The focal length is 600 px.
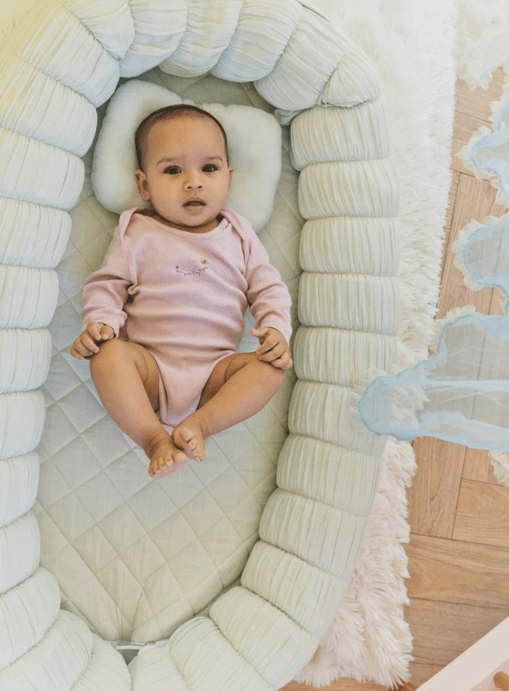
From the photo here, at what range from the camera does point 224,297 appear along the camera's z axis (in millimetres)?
1102

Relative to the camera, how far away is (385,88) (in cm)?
128

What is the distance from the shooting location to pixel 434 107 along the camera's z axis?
1.32m

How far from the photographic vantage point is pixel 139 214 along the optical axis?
1.11 m

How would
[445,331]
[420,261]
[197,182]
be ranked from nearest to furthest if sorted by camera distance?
1. [445,331]
2. [197,182]
3. [420,261]

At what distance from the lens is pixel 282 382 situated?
3.90 ft

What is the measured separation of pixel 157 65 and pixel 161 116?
0.10 meters

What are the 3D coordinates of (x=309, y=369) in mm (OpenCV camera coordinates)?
(105, 46, 1137)

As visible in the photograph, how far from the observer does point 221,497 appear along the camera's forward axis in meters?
1.14

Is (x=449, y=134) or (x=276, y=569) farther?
(x=449, y=134)

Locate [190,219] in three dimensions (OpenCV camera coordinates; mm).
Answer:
(-115, -229, 1080)

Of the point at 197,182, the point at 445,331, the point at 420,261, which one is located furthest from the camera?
the point at 420,261

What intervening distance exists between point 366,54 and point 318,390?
26.9 inches

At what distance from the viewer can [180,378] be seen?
41.8 inches

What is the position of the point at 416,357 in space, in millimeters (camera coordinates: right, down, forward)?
(341, 25, 1258)

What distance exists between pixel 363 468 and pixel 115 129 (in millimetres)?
773

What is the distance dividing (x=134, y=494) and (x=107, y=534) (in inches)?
3.4

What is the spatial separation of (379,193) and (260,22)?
36cm

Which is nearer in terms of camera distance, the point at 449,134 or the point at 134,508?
the point at 134,508

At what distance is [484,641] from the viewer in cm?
124

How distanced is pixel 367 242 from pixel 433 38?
0.56 meters

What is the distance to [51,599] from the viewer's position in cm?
101

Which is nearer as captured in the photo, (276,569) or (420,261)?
(276,569)
